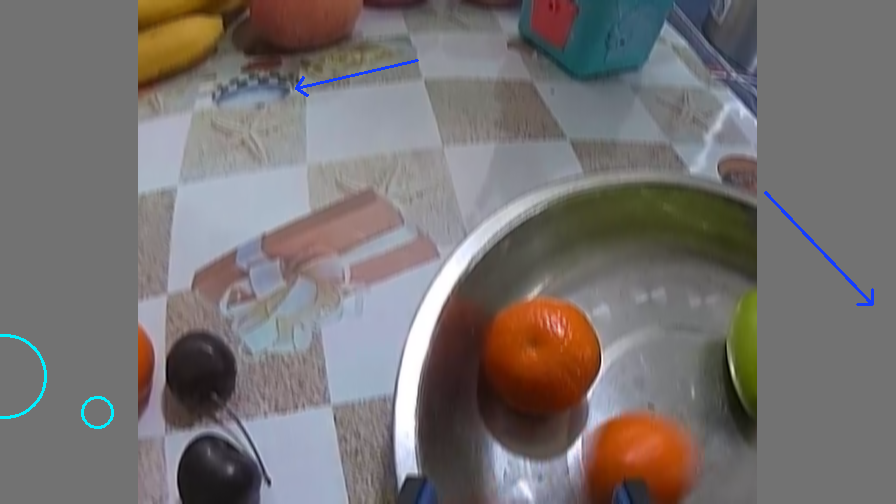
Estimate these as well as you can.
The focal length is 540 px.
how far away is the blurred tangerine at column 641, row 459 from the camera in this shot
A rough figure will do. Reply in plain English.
The blurred tangerine at column 641, row 459 sits about 5 inches away.

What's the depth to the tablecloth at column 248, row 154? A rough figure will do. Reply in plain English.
10 inches or so.

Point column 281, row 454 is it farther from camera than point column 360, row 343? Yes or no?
no

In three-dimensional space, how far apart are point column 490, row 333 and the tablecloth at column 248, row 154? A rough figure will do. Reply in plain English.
They're about 6 inches apart.

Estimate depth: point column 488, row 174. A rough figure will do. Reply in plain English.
The depth is 10 inches.

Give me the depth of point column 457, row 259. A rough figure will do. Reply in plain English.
Around 7 inches.

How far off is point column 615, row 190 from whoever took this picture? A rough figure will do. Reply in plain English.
It's 8 inches away.

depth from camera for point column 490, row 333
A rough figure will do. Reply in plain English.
Its depth is about 7 inches.

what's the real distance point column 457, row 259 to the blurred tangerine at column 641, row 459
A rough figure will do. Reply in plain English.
Best guess: 3 inches.

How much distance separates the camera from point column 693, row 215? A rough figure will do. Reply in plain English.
It's 9 inches away.

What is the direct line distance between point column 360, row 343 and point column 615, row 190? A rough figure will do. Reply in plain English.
My estimate is 5 inches.

